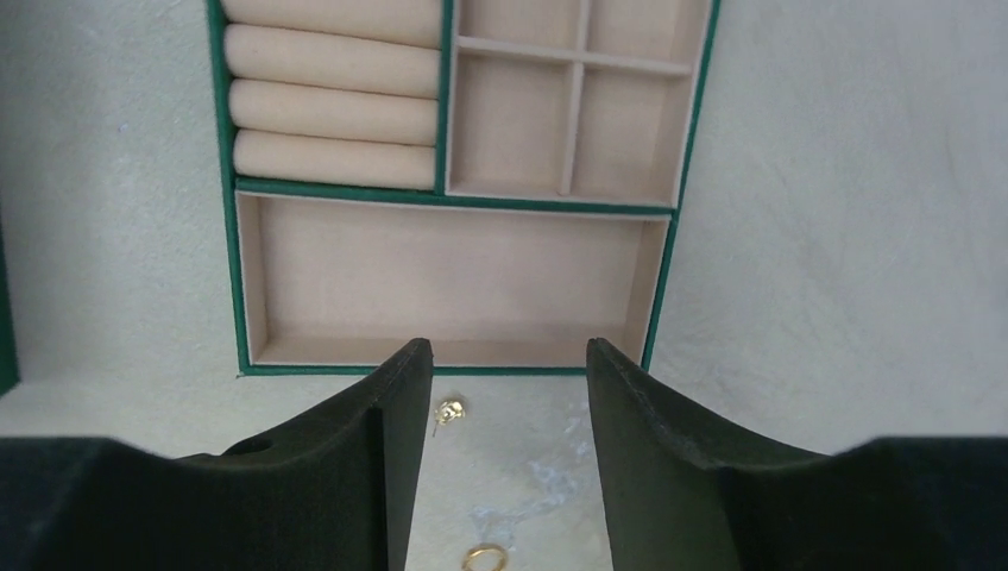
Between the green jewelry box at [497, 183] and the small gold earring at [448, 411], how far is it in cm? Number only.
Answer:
10.0
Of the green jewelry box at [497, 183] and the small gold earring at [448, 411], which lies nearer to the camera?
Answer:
green jewelry box
